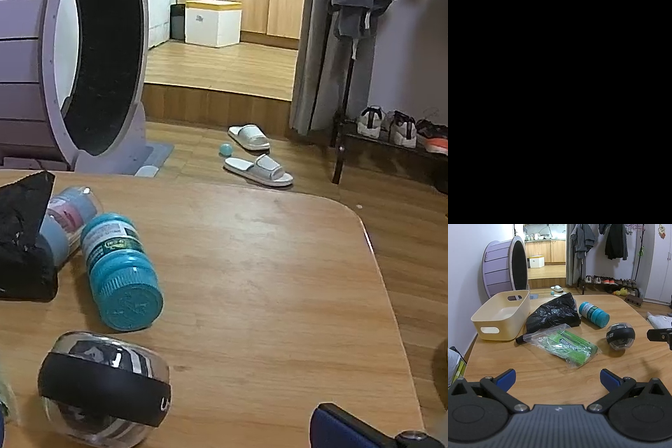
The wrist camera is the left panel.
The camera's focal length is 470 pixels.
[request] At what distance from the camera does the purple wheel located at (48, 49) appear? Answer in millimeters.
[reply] 1026 mm.
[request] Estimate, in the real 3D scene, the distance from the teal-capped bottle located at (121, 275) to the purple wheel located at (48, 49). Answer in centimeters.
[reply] 91.7 cm.
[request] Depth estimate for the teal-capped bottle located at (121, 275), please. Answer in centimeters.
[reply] 30.6 cm.
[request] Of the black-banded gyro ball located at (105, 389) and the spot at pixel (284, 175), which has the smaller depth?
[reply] The black-banded gyro ball located at (105, 389).
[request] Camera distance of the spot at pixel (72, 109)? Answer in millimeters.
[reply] 1684 mm.
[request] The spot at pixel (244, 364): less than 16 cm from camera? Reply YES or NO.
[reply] NO.
